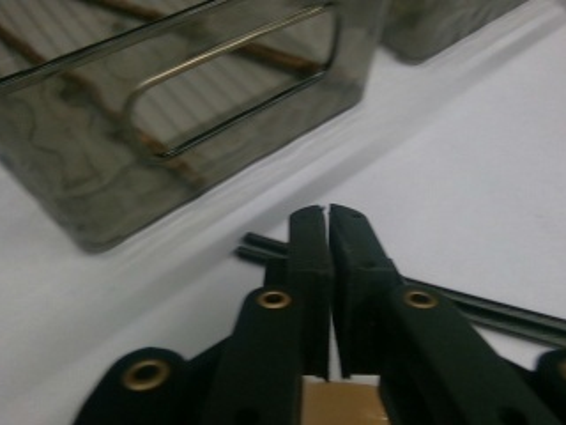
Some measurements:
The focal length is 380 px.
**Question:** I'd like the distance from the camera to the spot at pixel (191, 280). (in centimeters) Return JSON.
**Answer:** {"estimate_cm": 14.4}

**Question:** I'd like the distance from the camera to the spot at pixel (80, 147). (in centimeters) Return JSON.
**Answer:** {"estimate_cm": 10.8}

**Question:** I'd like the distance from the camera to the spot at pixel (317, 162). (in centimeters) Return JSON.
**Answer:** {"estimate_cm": 17.6}

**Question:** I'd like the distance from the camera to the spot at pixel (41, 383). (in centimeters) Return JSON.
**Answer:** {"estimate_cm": 12.4}

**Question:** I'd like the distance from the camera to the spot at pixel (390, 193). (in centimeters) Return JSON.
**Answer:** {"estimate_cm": 16.8}

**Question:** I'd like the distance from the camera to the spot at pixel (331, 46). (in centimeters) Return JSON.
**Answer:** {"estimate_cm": 14.9}

